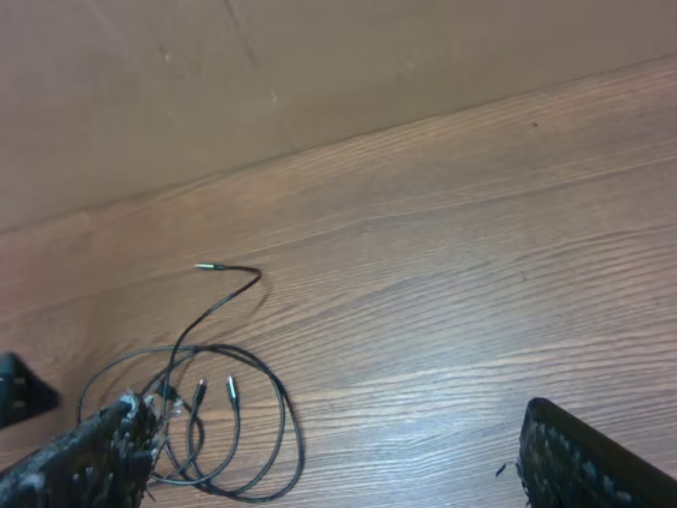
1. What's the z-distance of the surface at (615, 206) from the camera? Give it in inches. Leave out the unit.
22.7
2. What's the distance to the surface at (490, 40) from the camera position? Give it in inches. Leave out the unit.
23.6
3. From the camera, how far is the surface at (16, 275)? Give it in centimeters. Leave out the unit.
76.2
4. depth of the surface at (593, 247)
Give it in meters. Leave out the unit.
0.561
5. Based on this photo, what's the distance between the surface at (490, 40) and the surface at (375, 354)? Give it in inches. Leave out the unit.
17.2
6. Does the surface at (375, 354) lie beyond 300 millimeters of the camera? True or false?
True.
